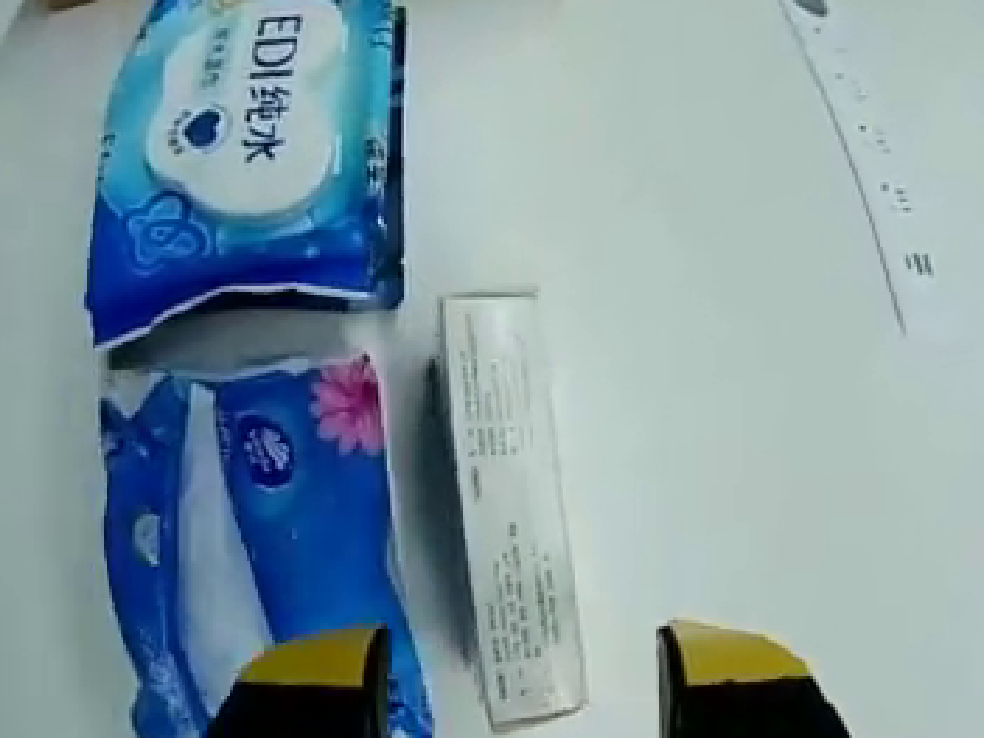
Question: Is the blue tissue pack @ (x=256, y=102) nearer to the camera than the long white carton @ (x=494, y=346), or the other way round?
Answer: long white carton

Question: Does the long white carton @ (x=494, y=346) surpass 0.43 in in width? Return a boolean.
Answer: True

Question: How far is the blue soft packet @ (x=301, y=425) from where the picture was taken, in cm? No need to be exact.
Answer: 16

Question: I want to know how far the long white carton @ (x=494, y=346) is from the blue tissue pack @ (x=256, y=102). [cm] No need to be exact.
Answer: 13

